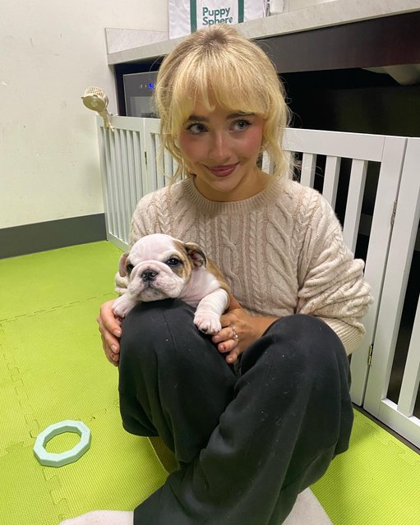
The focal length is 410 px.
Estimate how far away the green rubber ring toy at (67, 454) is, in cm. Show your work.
Opposite edges: (33, 444), (90, 443)
True size ≈ 13.5 cm
Size in the image = √((90 - 33)² + (444 - 443)²) = 57 px
Depth = focal length · true size / size in the image = 410 · 13.5 / 57 = 97.1 cm
